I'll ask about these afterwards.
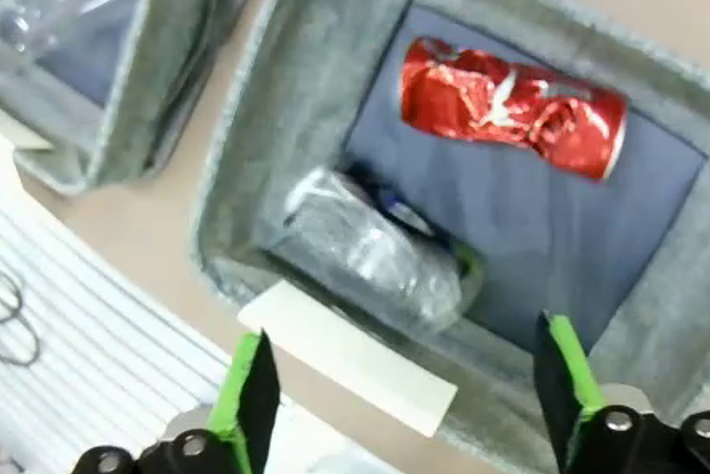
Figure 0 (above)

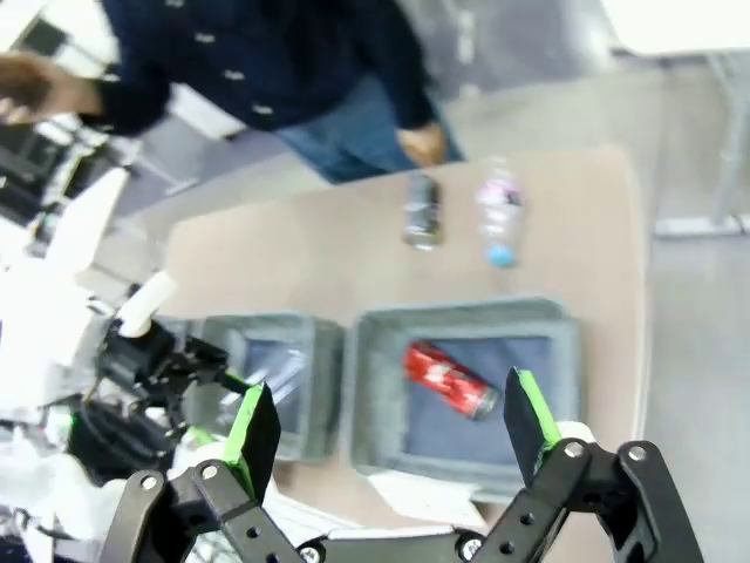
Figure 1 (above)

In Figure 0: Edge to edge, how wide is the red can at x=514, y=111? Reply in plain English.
A gripper closing on the red can at x=514, y=111 needs an opening of about 4.2 centimeters.
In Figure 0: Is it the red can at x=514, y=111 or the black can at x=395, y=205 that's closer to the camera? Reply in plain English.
In the depth comparison of the red can at x=514, y=111 and the black can at x=395, y=205, the closer one is the red can.
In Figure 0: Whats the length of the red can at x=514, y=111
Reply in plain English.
The overall length of the red can at x=514, y=111 works out to 11.8 centimeters.
